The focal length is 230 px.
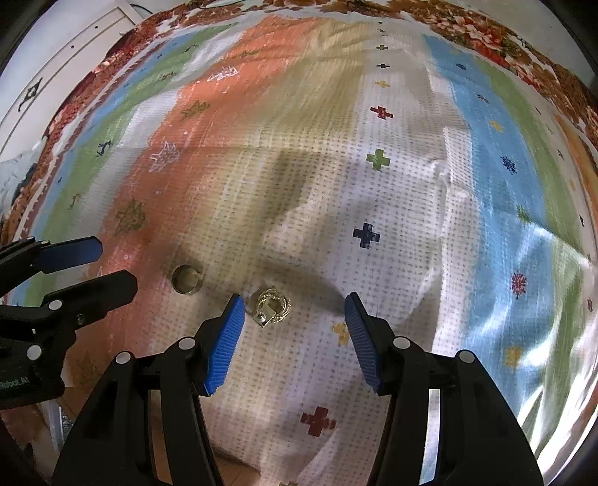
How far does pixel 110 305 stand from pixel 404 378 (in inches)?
4.99

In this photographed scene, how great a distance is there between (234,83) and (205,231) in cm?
18.5

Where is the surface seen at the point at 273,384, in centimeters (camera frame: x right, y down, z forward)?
(-1.4, 8.0, 11.4)

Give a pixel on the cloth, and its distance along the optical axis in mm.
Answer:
(411,194), 140 mm

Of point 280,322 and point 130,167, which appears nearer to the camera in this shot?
point 280,322

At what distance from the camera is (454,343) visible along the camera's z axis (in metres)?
0.109

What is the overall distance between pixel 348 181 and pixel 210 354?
5.07 inches

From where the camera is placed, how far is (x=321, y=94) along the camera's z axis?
18.3cm

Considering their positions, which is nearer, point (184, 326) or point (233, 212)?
point (184, 326)

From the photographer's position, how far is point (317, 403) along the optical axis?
108 millimetres

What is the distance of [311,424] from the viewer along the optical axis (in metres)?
0.103

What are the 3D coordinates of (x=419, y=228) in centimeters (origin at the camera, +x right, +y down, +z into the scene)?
(7.8, -1.1, 13.4)

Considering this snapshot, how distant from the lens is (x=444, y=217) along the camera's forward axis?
0.439 feet

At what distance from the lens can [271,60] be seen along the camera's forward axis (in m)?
0.221

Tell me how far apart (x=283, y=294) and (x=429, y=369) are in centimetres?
8.8

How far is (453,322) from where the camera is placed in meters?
0.113

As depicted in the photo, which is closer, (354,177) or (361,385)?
(361,385)

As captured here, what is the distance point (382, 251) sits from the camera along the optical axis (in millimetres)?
131

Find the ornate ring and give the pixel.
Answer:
[272,307]
